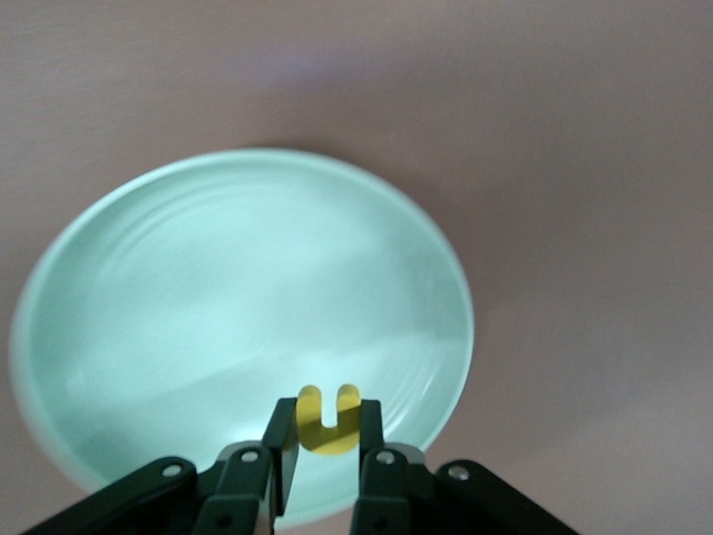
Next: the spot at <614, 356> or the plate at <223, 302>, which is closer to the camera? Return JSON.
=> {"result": "plate at <223, 302>"}
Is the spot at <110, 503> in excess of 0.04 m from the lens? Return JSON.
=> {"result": true}
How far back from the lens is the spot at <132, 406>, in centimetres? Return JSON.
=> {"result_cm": 20.7}
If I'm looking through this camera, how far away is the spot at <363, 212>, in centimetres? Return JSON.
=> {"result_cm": 18.4}
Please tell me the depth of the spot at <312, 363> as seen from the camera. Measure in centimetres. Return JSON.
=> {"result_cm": 21.9}
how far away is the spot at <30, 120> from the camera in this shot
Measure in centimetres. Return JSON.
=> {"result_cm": 16.0}
